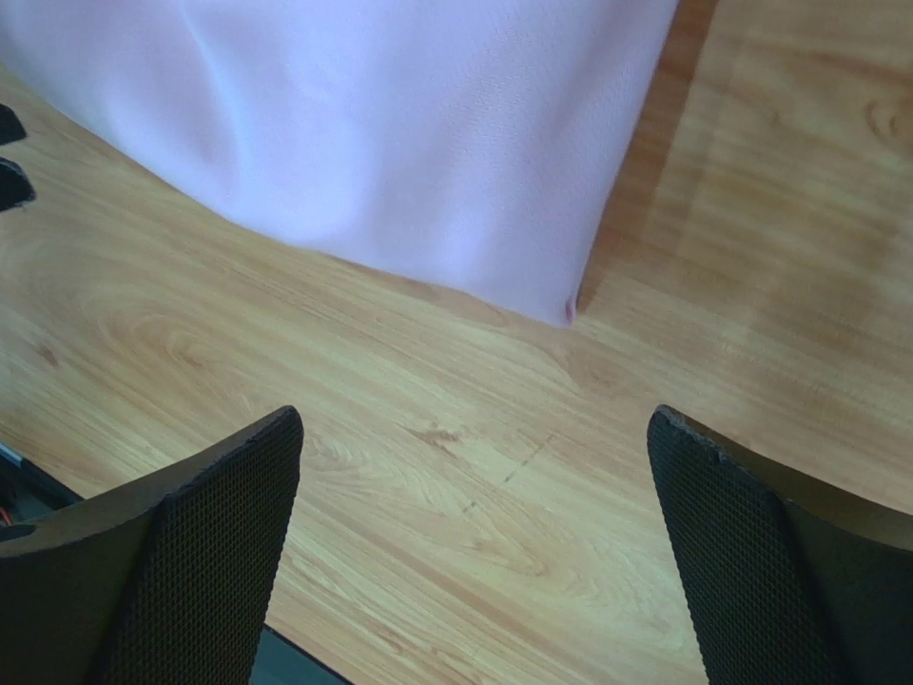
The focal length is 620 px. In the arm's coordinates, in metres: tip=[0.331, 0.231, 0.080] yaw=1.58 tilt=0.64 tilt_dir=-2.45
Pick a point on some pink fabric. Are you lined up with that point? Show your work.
Pink fabric: at (398, 131)
Where the gripper would land, going straight down: (560, 326)
Offset right in the picture ≈ -0.034 m
Offset up in the picture ≈ 0.062 m
Picture right, in the arm's axes = (cos(yaw), sin(yaw)) = (cos(1.58), sin(1.58)) = (-0.009, 1.000)
Picture up, in the arm's axes = (-sin(yaw), cos(yaw)) = (-1.000, -0.009)
Move = offset right × picture right + offset up × picture up = -0.034 × (-0.009, 1.000) + 0.062 × (-1.000, -0.009) = (-0.062, -0.035) m
Target = tip + move = (0.331, 0.231) + (-0.062, -0.035) = (0.269, 0.196) m
Distance to move = √((-0.062)² + (-0.035)²) = 0.071 m
Lined up (within 0.02 m)? 0.071 ≥ 0.02, so no
